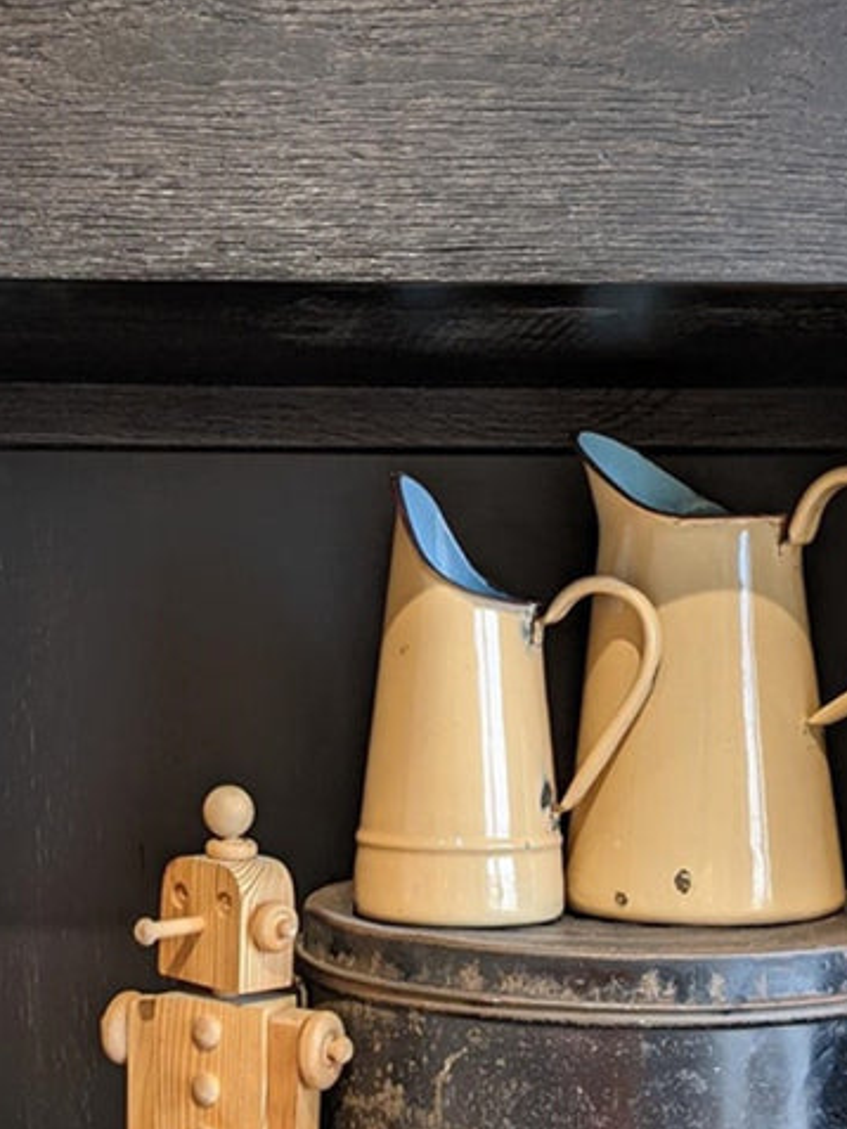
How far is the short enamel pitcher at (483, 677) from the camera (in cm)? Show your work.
Edges: (412, 478), (364, 918)
Real span ≈ 20.2 cm
Span in pixels = √((412 − 364)² + (918 − 478)²) = 443 px
Focal length ≈ 1860 px
Depth = focal length × real span / span in pixels = 1860 × 20.2 / 443 = 84.8 cm
